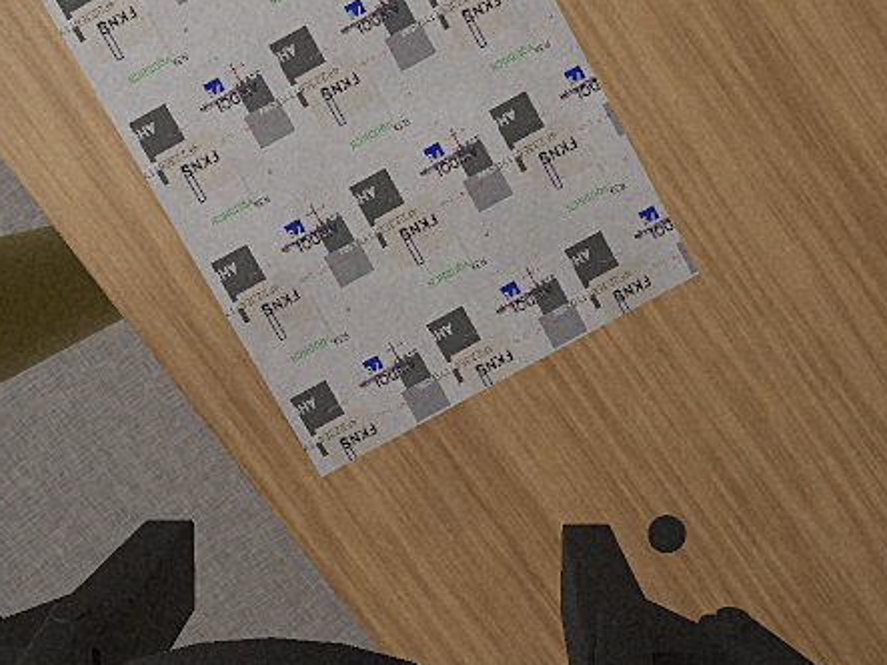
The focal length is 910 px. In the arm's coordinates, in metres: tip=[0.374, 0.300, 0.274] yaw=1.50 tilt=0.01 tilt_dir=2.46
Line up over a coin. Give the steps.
Coin: at (667, 533)
Spot straight below the gripper: (440, 289)
Offset right in the image ≈ 0.114 m
Offset up in the image ≈ -0.121 m
Image right, in the arm's axes = (cos(yaw), sin(yaw)) = (cos(1.50), sin(1.50)) = (0.071, 0.997)
Image up, in the arm's axes = (-sin(yaw), cos(yaw)) = (-0.997, 0.071)
Move = offset right × image right + offset up × image up = 0.114 × (0.071, 0.997) + (-0.121) × (-0.997, 0.071) = (0.129, 0.105) m
New position = tip + move = (0.374, 0.300) + (0.129, 0.105) = (0.503, 0.405) m
Distance to move = √(0.129² + 0.105²) = 0.166 m
Lined up before moving (within 0.02 m)? 0.166 ≥ 0.02, so no
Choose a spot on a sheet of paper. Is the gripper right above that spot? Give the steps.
Sheet of paper: at (353, 95)
Spot straight below the gripper: (440, 289)
Offset right in the image ≈ -0.042 m
Offset up in the image ≈ 0.092 m
Image right, in the arm's axes = (cos(yaw), sin(yaw)) = (cos(1.50), sin(1.50)) = (0.071, 0.997)
Image up, in the arm's axes = (-sin(yaw), cos(yaw)) = (-0.997, 0.071)
Move = offset right × image right + offset up × image up = -0.042 × (0.071, 0.997) + 0.092 × (-0.997, 0.071) = (-0.095, -0.035) m
New position = tip + move = (0.374, 0.300) + (-0.095, -0.035) = (0.279, 0.265) m
Distance to move = √((-0.095)² + (-0.035)²) = 0.101 m
Lined up (within 0.02 m)? 0.101 ≥ 0.02, so no
